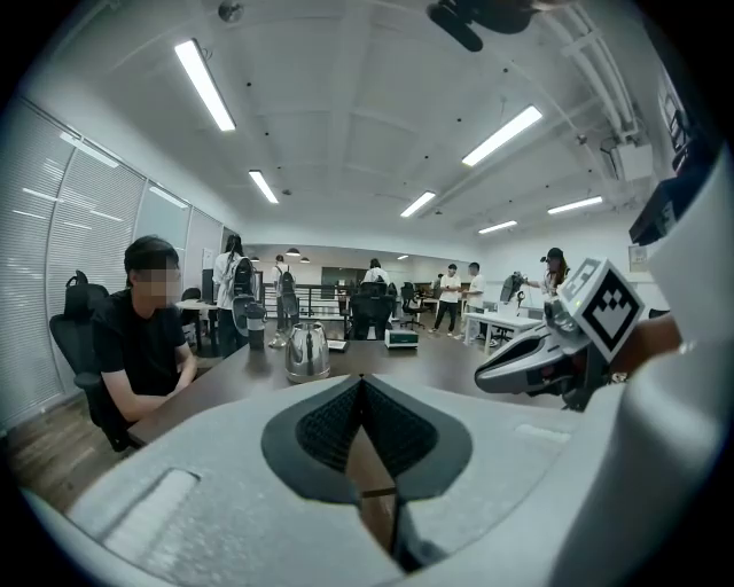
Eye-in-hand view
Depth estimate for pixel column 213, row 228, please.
2.88 m
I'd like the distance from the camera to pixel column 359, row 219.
4.89 m
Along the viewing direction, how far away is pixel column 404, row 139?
2.52 m
